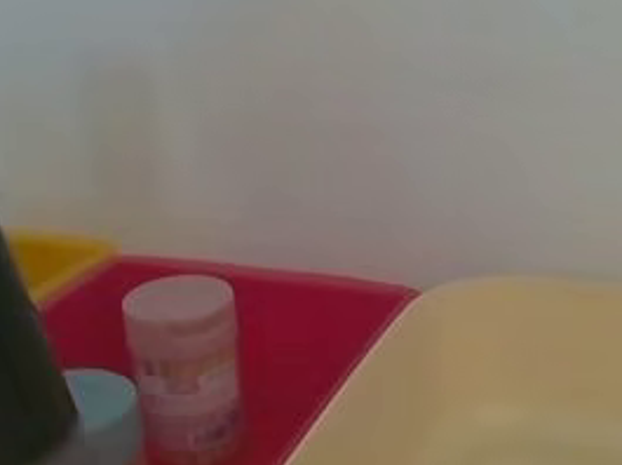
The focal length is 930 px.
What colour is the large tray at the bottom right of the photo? Cream or pale yellow
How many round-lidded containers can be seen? Two
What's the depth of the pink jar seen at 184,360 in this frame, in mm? 404 mm.
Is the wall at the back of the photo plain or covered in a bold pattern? Plain
